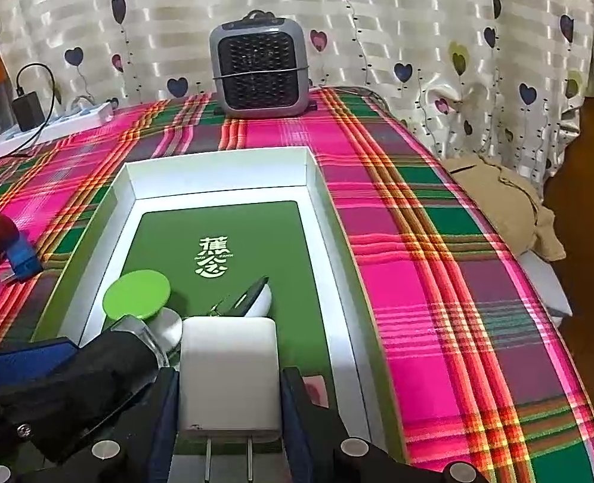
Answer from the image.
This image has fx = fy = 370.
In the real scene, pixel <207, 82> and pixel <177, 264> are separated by 63.6 cm, point to point.
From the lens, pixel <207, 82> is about 72.9 cm away.
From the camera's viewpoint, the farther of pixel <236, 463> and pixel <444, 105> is pixel <444, 105>.
